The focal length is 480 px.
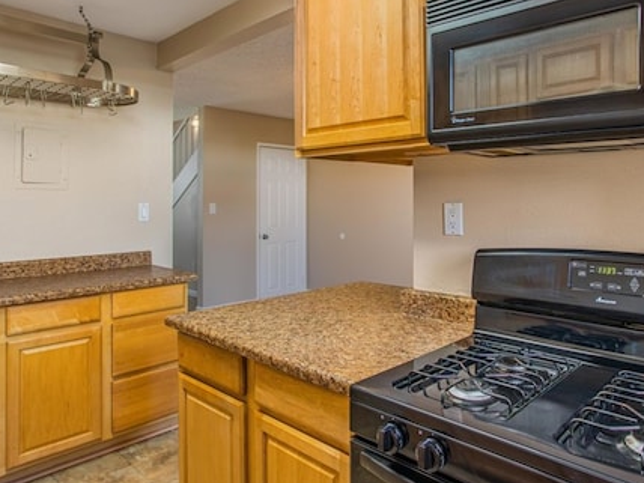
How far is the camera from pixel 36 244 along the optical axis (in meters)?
2.78

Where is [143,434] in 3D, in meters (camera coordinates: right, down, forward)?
(-0.95, 1.03, 2.68)

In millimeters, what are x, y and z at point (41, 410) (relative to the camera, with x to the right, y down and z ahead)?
(-1271, 763, 2289)

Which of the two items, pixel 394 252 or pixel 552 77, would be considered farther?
pixel 394 252

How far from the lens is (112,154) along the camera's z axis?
120 inches

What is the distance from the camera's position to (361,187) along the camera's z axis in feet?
20.7

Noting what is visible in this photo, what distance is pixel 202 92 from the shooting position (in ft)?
14.5

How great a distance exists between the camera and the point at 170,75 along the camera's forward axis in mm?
3290

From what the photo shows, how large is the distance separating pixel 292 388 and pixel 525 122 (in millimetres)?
867

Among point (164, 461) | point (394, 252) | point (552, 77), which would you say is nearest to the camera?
point (552, 77)

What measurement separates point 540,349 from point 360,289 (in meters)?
1.00

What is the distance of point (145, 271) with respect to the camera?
293 centimetres

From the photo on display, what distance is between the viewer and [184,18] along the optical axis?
9.14ft

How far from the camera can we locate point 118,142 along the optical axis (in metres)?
3.07

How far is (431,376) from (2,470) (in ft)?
6.85

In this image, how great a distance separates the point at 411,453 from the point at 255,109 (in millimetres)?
4703

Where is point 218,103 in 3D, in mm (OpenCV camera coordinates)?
(-1038, -1406, 4881)

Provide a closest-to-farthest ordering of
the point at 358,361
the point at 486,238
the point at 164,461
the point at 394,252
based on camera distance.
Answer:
the point at 358,361
the point at 486,238
the point at 164,461
the point at 394,252

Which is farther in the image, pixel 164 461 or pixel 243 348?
pixel 164 461

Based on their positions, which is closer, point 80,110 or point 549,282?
point 549,282

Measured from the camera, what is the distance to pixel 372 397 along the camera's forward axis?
1.04m

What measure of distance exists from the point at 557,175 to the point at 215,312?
1.21 meters

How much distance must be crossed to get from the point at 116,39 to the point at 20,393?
2.09m
